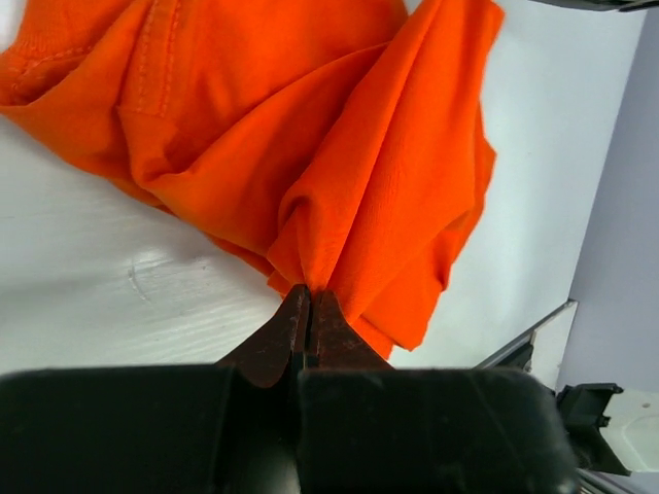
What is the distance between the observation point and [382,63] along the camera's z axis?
181 mm

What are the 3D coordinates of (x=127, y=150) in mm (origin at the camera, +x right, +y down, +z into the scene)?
(-74, -37, 144)

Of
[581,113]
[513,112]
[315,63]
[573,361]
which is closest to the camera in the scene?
[315,63]

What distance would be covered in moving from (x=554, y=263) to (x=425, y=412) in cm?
61.4

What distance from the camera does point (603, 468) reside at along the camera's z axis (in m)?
0.398

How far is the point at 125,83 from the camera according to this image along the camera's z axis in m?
0.138

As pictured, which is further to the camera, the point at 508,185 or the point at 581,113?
the point at 581,113

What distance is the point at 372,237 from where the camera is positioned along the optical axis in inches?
6.13

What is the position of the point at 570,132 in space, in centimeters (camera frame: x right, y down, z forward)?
(27.9, -14.1, 46.7)

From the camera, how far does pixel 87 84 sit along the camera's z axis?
12.9 centimetres

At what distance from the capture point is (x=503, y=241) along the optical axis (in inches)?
16.36

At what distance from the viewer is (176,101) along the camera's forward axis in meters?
0.150

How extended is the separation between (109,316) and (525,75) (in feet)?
1.215

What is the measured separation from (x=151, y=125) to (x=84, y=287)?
6.7cm

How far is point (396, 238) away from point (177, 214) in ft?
0.292

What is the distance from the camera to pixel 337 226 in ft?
0.494

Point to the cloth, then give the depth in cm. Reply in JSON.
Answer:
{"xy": [340, 196], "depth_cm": 15.4}

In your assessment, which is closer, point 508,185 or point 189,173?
point 189,173
